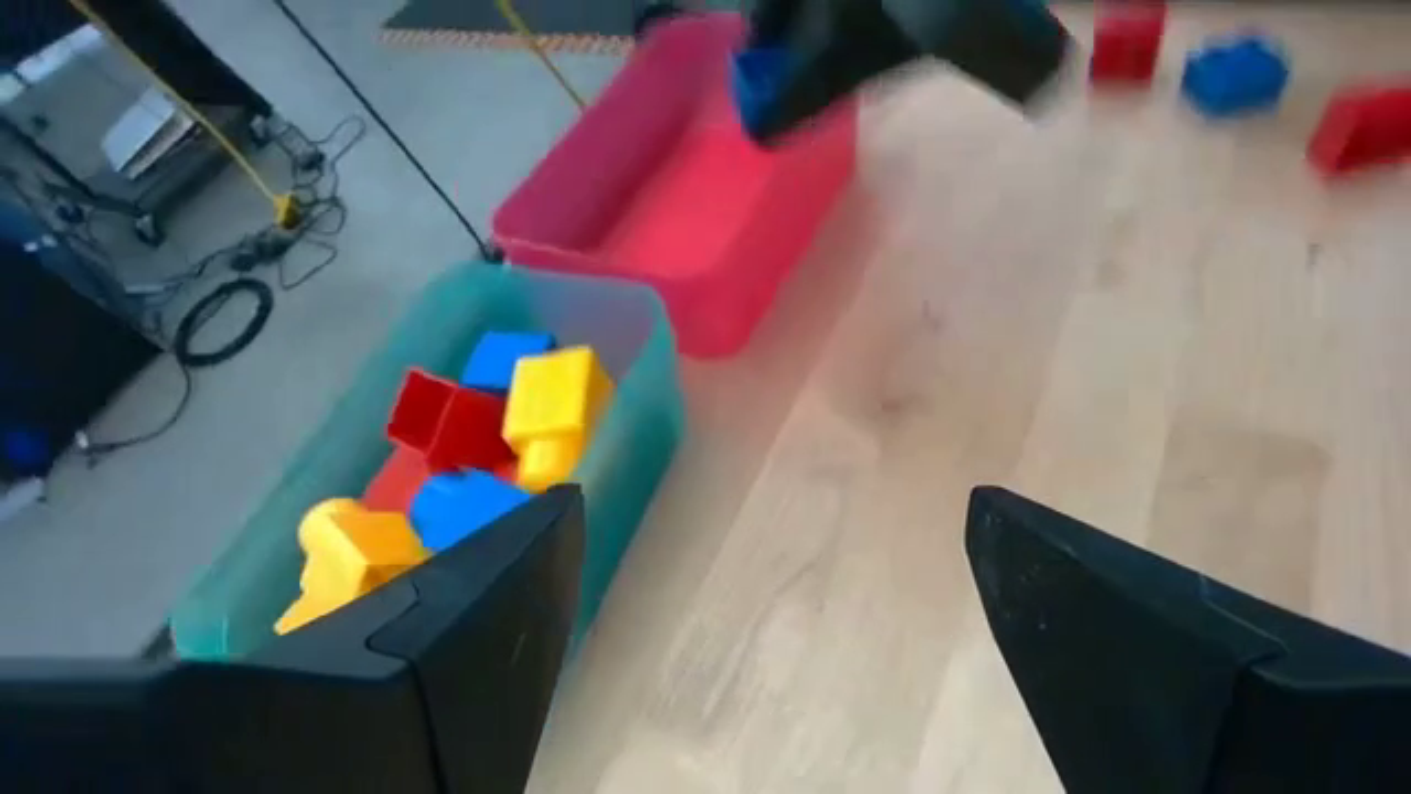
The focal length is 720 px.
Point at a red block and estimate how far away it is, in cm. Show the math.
Location: (1363, 129)
Edges: (1357, 87), (1361, 166)
Size in pixels = √((1361 − 1357)² + (166 − 87)²) = 79 px
Actual size ≈ 3.3 cm
Distance = focal length × actual size ÷ size in pixels = 720 × 3.3 ÷ 79 = 30.1 cm
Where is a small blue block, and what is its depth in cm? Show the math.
Location: (464, 499)
Edges: (414, 528), (497, 478)
Size in pixels = √((497 − 414)² + (528 − 478)²) = 97 px
Actual size ≈ 3.5 cm
Distance = focal length × actual size ÷ size in pixels = 720 × 3.5 ÷ 97 = 26.0 cm
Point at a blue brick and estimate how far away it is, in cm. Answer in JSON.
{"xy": [1237, 69], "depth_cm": 33.3}
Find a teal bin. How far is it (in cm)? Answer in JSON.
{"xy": [600, 312], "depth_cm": 30.7}
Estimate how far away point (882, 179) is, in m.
0.380
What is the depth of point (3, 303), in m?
1.636
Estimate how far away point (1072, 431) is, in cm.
27.4
